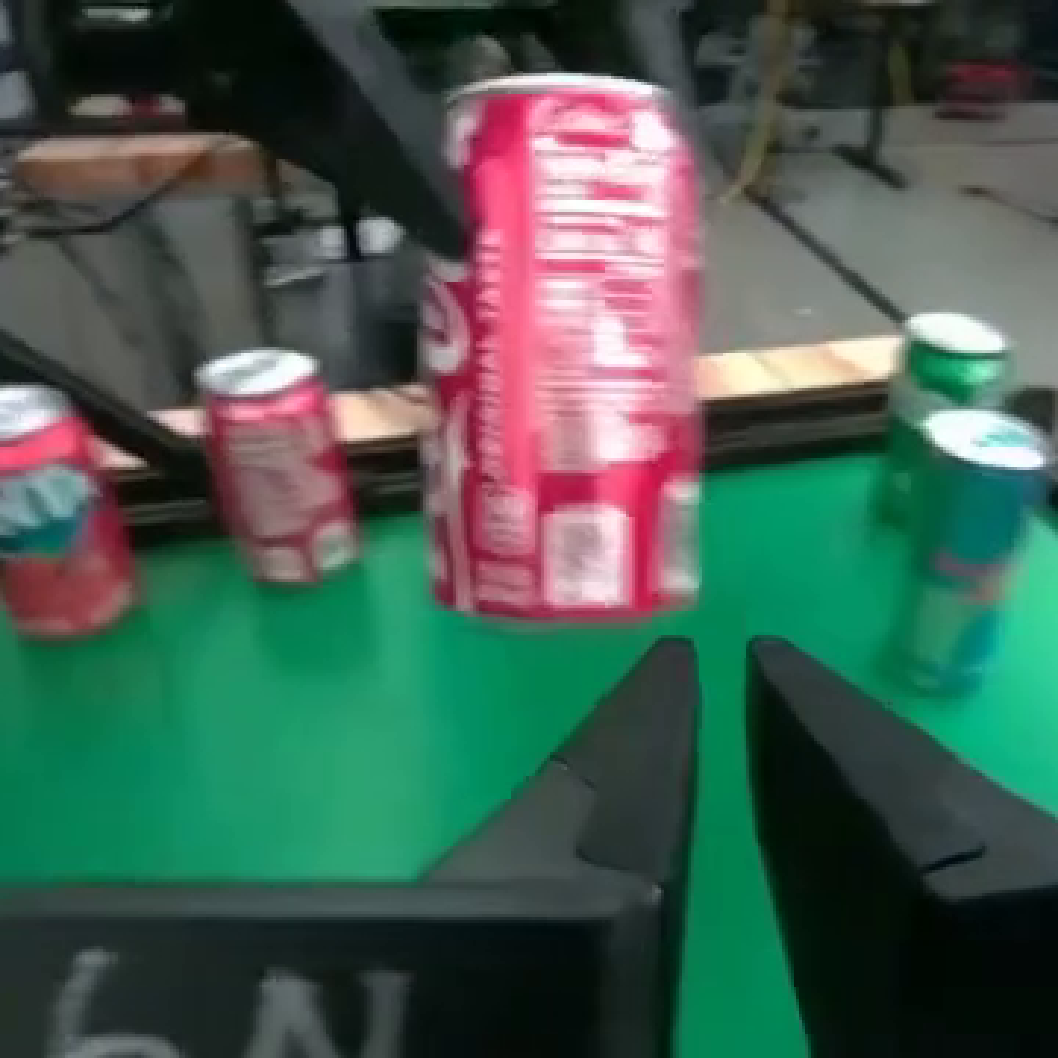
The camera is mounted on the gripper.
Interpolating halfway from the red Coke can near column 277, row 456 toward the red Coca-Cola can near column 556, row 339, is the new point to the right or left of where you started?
Right
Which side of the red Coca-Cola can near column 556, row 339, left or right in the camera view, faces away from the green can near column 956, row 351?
Left
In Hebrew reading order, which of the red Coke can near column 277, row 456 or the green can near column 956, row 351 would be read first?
The green can
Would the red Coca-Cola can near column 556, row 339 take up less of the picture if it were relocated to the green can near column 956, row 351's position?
Yes
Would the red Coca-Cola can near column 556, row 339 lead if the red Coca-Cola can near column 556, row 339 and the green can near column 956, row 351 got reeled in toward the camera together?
Yes
